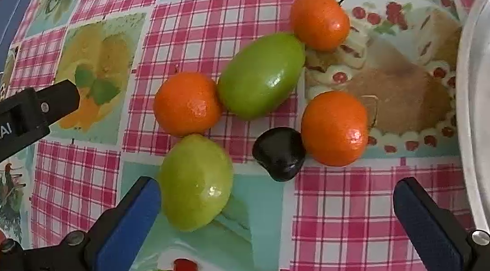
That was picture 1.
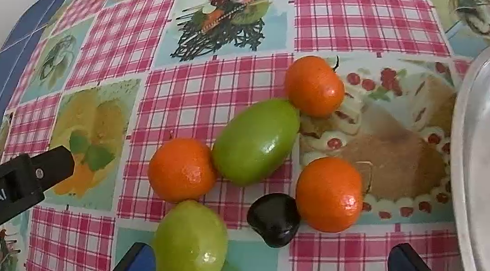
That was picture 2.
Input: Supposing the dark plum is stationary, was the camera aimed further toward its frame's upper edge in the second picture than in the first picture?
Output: yes
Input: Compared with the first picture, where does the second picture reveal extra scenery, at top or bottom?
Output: top
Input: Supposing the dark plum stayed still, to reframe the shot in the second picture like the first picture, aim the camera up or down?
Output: down
